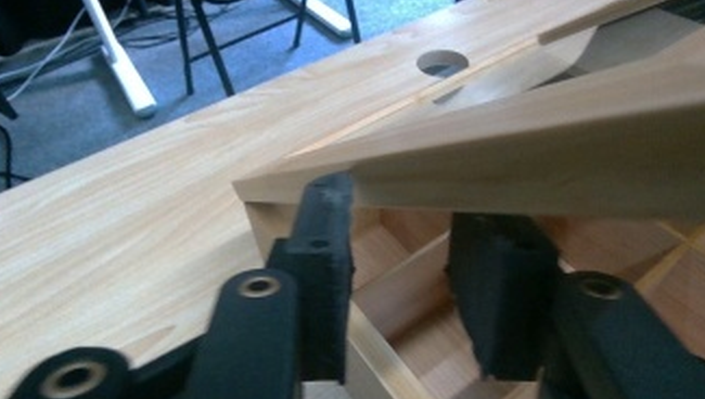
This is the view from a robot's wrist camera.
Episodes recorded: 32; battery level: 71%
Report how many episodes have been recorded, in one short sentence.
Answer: 32 episodes have been recorded.
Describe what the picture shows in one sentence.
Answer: A black two-fingered gripper is positioned over a wooden box with inner dividers and a raised wooden lid, on a light wood-grain table above a blue-grey carpet.
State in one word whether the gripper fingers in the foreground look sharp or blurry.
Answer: Blurry
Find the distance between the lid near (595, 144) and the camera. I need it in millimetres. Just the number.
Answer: 57
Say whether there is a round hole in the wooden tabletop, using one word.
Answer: Yes
